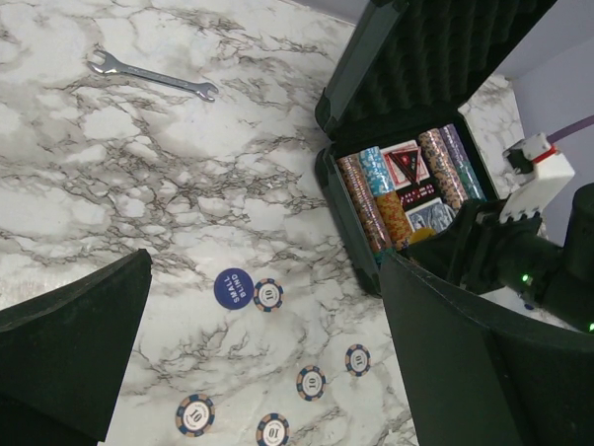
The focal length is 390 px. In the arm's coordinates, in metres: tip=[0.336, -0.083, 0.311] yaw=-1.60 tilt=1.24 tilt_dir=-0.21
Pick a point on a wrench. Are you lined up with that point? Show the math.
Wrench: at (112, 66)
Going straight down, the gripper lands at: (137, 311)
Gap right in the image ≈ -0.060 m
Gap up in the image ≈ 0.272 m
Image right, in the arm's axes = (cos(yaw), sin(yaw)) = (cos(-1.60), sin(-1.60)) = (-0.029, -1.000)
Image up, in the arm's axes = (-sin(yaw), cos(yaw)) = (1.000, -0.029)
Move = gap right * image right + gap up * image up = -0.060 * (-0.029, -1.000) + 0.272 * (1.000, -0.029) = (0.274, 0.052) m
Target = tip + move = (0.336, -0.083) + (0.274, 0.052) = (0.610, -0.031) m
Length of the move = sqrt(0.274^2 + 0.052^2) = 0.279 m
Lined up (within 0.02 m)? 0.279 >= 0.02, so no
